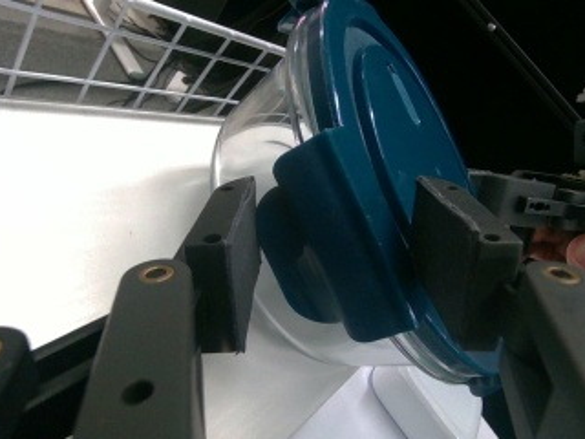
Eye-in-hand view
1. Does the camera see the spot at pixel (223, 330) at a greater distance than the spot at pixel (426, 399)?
no
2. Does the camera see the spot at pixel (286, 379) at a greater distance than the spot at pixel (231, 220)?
yes
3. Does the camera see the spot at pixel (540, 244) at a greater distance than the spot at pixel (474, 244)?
yes
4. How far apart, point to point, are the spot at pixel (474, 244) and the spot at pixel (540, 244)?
21.5 centimeters
